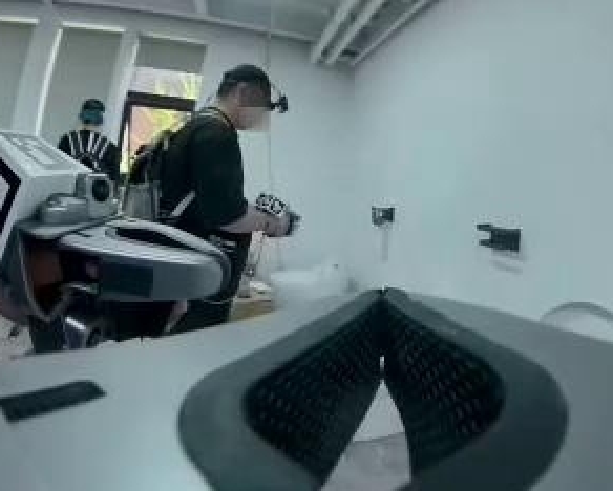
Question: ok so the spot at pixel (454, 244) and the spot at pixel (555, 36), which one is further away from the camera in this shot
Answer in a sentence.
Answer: For the spot at pixel (454, 244) versus the spot at pixel (555, 36), the deeper object is the spot at pixel (454, 244).

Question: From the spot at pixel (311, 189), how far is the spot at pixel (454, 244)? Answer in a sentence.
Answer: Between the spot at pixel (311, 189) and the spot at pixel (454, 244), the distance is 1.74 m.

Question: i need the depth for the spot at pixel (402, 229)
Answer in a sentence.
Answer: From the viewpoint of this photo, the spot at pixel (402, 229) is 2.02 m away.

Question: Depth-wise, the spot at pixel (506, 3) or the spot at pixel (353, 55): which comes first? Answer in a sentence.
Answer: Of the spot at pixel (506, 3) and the spot at pixel (353, 55), nearest the camera position is the spot at pixel (506, 3).

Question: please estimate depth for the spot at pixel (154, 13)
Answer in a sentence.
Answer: In this image, the depth of the spot at pixel (154, 13) is roughly 2.47 m.

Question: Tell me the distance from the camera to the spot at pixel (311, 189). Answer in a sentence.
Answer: The scene depth at the spot at pixel (311, 189) is 3.00 m.

